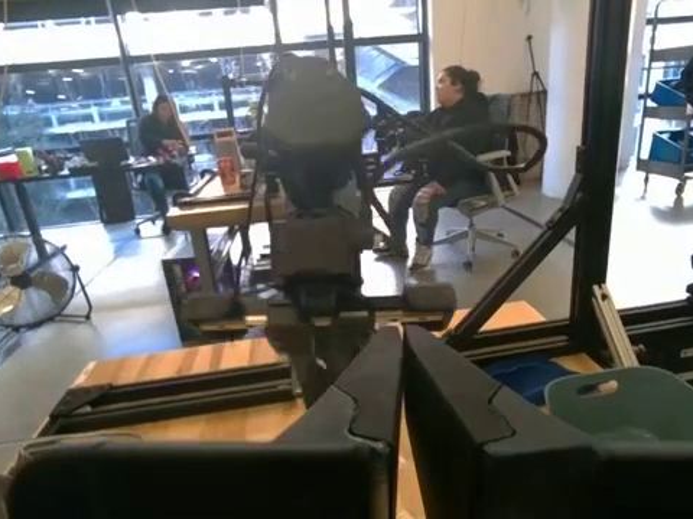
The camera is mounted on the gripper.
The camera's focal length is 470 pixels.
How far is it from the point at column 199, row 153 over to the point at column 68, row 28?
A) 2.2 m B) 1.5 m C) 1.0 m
B) 1.5 m
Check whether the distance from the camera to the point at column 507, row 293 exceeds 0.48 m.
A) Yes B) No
A) Yes
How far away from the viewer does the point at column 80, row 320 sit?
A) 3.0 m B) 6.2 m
A) 3.0 m
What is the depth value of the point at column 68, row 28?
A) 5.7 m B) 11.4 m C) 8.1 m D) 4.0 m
D) 4.0 m
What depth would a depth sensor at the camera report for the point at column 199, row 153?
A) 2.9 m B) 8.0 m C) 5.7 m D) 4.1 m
D) 4.1 m
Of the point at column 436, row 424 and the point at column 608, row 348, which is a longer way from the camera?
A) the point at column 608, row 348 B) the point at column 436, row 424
A) the point at column 608, row 348
